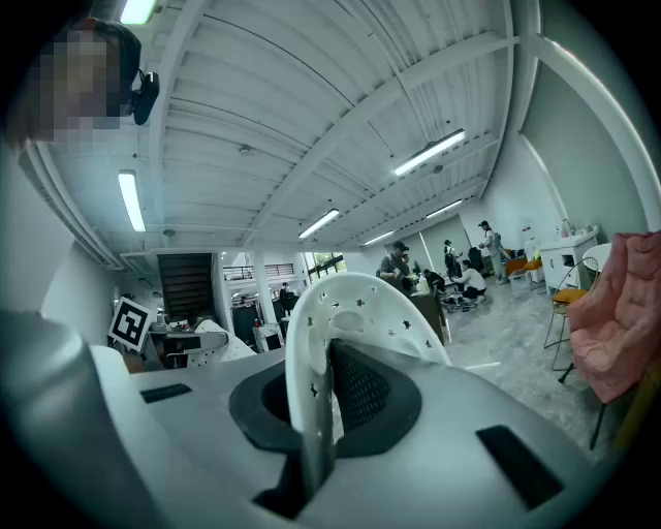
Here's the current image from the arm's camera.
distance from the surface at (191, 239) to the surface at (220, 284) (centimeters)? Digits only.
120.7
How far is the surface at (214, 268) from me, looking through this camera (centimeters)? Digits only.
347.3
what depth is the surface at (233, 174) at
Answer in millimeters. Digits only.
1745
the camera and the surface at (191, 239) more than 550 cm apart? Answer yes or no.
no
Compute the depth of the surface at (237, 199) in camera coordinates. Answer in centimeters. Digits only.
224.5
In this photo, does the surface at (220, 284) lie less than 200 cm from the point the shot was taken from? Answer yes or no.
no
